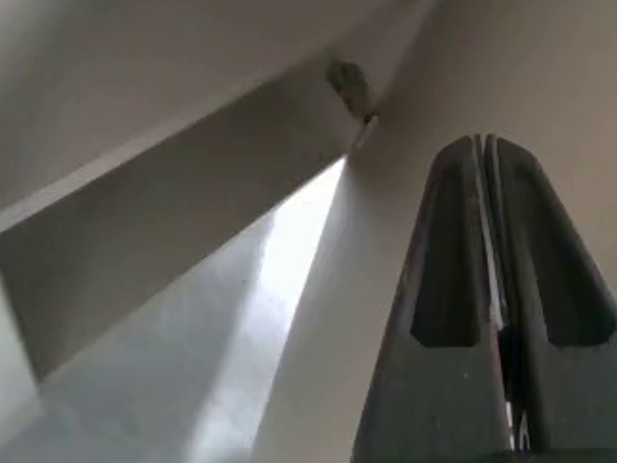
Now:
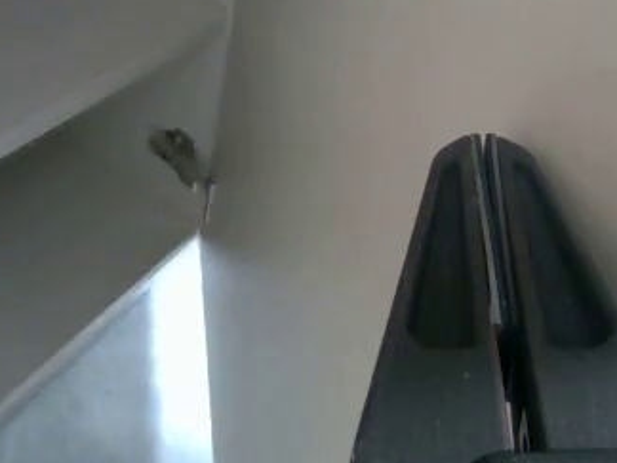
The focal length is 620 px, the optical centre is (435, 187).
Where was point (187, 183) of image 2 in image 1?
[352, 113]
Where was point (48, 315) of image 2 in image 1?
[221, 214]
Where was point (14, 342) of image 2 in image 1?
[193, 232]
